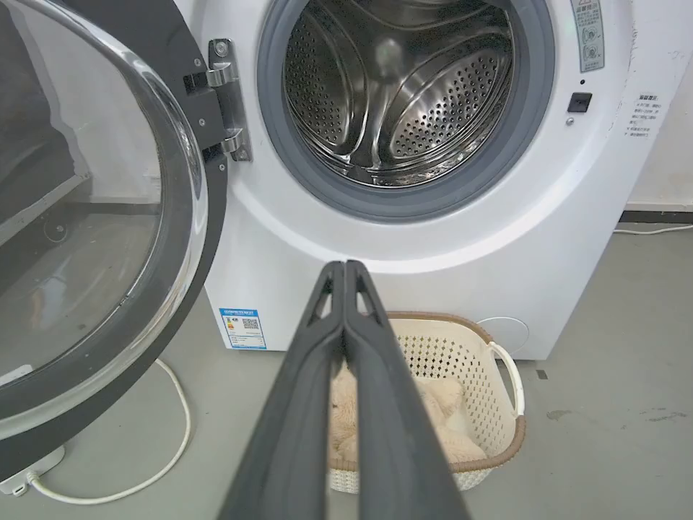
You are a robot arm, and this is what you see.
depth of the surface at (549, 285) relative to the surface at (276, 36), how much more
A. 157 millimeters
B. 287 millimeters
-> A
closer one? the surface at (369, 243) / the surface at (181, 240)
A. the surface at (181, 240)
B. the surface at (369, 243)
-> A
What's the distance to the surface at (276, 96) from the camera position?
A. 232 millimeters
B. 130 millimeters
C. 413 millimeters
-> C
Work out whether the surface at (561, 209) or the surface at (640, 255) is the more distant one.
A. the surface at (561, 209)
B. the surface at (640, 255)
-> B
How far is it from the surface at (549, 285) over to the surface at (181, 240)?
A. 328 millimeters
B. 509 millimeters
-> B
